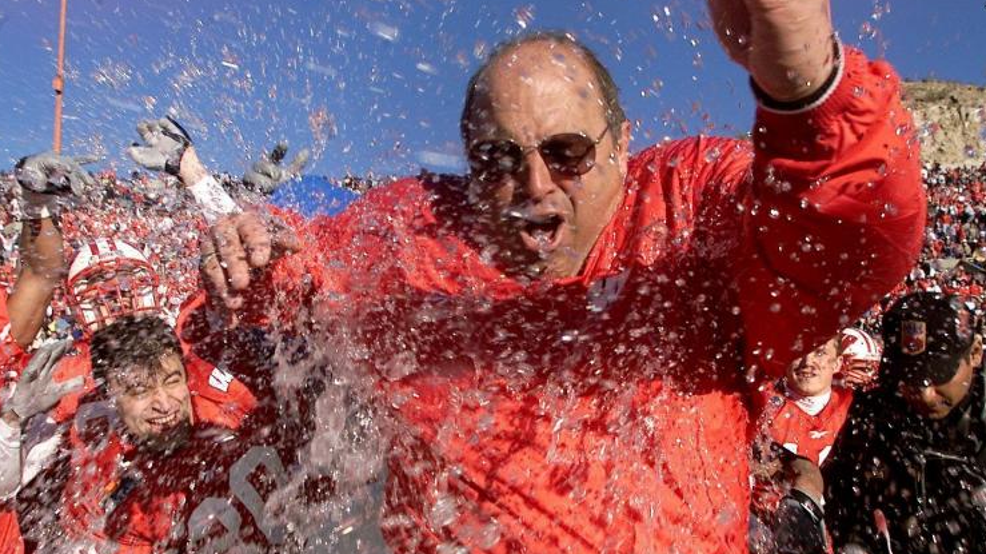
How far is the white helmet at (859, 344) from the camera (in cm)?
413.3
